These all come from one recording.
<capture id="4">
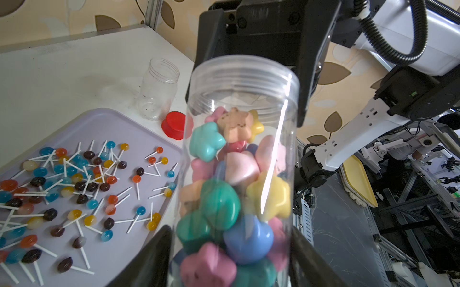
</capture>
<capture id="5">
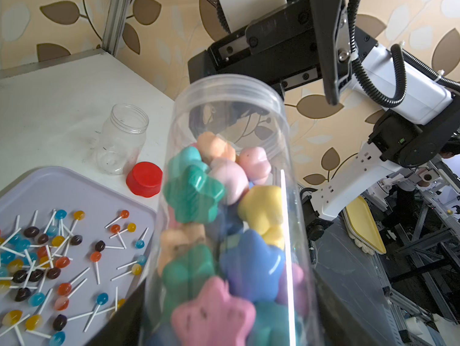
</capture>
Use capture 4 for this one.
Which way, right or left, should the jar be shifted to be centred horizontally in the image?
right
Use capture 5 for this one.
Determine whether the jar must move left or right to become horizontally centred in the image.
right
